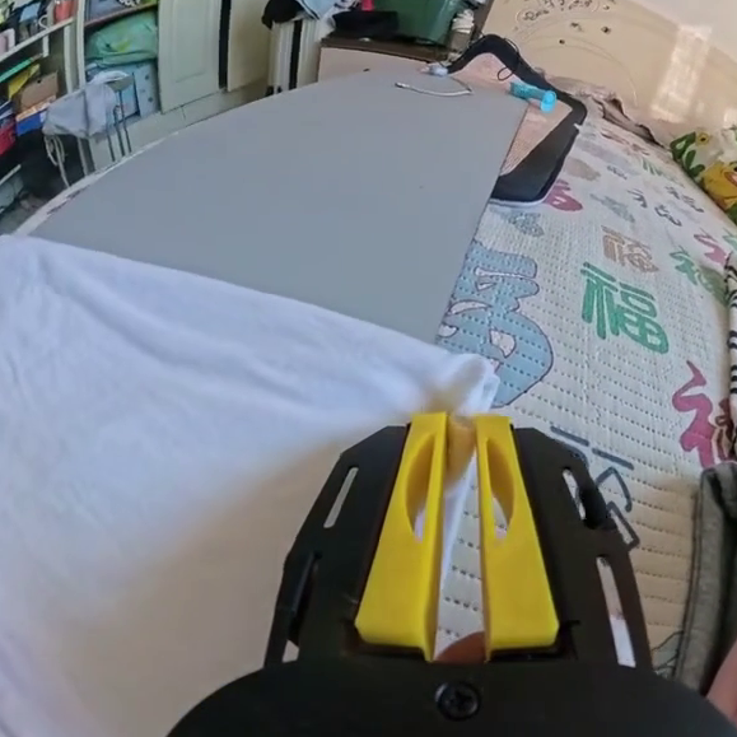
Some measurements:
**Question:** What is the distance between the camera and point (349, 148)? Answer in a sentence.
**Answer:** The distance from the camera to point (349, 148) is 45.6 centimetres.

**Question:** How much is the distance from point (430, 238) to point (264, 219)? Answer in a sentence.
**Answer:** A straight line from point (430, 238) to point (264, 219) would be 15.5 centimetres long.

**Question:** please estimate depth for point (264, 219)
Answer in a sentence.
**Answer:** In this image, the depth of point (264, 219) is roughly 32.4 centimetres.

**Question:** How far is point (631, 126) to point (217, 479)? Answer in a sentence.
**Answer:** The 3D distance between point (631, 126) and point (217, 479) comes to 193.6 centimetres.

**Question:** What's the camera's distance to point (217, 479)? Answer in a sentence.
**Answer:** Looking through the camera, point (217, 479) is about 17.5 centimetres away.

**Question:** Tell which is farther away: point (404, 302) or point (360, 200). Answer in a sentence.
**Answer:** Of point (404, 302) and point (360, 200), the camera is farther from point (360, 200).

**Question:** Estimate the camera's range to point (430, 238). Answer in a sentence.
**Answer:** Point (430, 238) appears at a camera distance of 32.5 centimetres.

